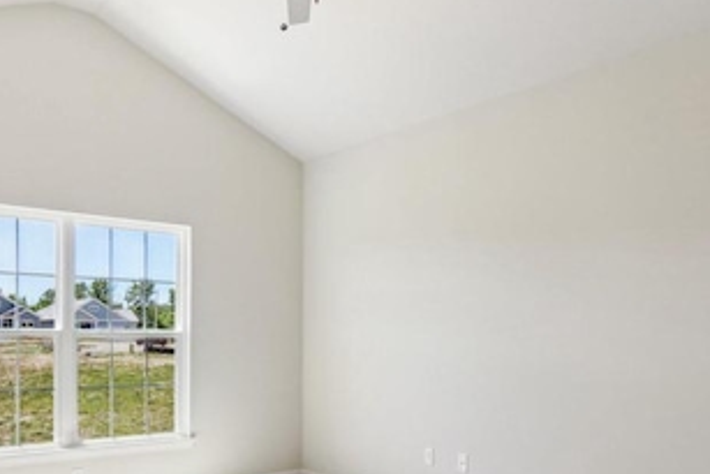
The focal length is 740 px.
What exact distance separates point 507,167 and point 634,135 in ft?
2.74

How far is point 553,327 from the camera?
4.22m

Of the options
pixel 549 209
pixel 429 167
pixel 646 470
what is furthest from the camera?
pixel 429 167

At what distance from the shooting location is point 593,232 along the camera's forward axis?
4.10 meters

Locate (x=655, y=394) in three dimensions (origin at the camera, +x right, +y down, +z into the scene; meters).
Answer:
(1.53, 0.81, 3.71)

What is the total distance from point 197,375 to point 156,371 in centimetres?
31

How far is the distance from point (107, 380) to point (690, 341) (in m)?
3.76

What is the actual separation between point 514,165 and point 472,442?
174 centimetres

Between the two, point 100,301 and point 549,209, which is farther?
point 100,301

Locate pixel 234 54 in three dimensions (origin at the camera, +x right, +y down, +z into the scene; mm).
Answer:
(-802, -1187, 5119)

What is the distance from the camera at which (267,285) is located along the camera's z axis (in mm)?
5941

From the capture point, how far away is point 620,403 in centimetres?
384

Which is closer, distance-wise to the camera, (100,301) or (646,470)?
(646,470)

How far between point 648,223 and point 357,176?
2.42 m

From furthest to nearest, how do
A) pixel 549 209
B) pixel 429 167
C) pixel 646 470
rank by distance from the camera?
pixel 429 167 → pixel 549 209 → pixel 646 470

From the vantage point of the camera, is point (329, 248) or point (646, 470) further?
point (329, 248)

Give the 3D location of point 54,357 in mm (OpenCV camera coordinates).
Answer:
(-2033, 824, 4923)

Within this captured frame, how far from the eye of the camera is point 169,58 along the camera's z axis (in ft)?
18.0

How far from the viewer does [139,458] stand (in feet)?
16.7

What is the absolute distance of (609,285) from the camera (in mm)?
3988

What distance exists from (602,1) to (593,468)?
2.38 meters

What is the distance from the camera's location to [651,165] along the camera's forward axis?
12.7 ft

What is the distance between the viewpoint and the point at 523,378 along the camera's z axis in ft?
14.3
